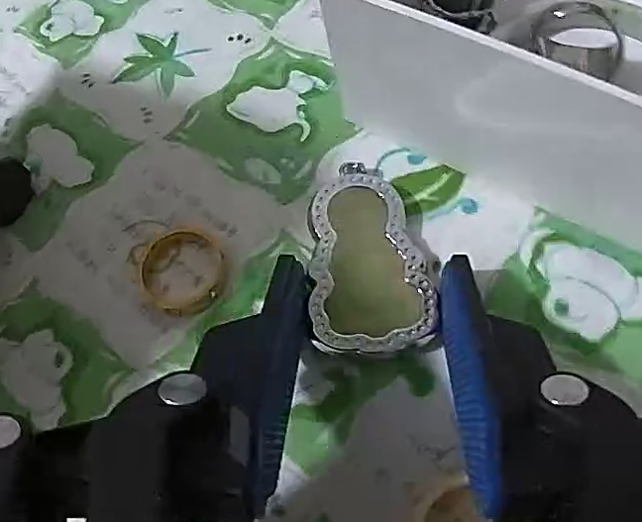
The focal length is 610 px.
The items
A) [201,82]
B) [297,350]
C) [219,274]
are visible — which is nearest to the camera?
[297,350]

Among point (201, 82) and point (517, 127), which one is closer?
point (517, 127)

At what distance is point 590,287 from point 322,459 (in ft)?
0.217

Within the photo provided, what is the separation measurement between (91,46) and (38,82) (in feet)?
0.073

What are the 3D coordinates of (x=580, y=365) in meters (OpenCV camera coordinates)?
(0.052, 0.023, 0.116)

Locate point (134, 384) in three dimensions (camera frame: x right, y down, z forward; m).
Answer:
(-0.041, 0.029, 0.130)

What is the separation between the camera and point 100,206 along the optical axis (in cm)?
15.4

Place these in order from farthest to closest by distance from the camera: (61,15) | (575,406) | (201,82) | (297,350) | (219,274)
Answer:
(61,15) > (201,82) > (219,274) > (297,350) > (575,406)

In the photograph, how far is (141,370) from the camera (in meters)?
0.132

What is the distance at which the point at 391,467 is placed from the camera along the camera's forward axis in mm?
114

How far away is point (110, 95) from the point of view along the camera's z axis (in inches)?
6.79

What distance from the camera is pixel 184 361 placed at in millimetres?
131

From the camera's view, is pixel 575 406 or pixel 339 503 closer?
pixel 575 406

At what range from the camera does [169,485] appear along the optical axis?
0.225 feet

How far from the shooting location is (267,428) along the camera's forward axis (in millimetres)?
85

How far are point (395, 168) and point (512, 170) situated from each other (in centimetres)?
3.0

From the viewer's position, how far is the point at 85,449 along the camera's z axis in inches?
3.19

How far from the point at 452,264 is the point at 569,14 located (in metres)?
0.075

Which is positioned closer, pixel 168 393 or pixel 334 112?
pixel 168 393

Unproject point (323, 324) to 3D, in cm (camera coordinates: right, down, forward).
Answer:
(0.0, 1.3, 12.7)

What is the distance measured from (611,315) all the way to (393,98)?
0.069m

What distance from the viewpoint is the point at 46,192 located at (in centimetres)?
16.0

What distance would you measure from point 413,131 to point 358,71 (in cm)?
2.0
